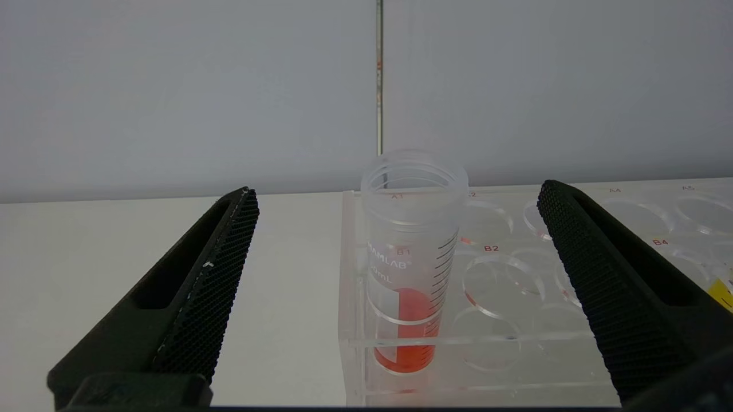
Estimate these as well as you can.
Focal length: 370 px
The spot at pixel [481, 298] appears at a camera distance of 22 cm.
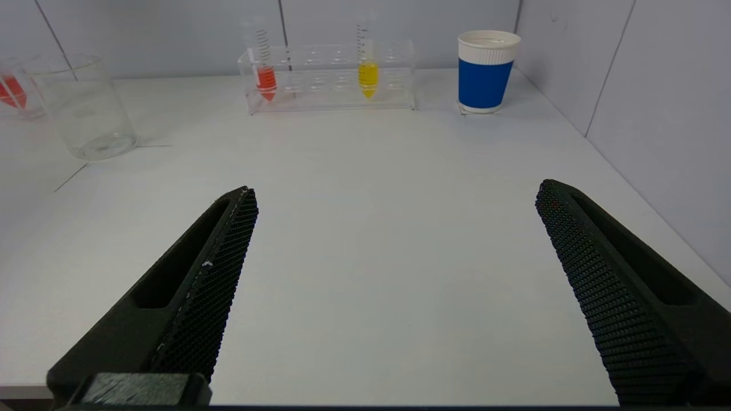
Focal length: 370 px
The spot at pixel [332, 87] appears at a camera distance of 59 cm.
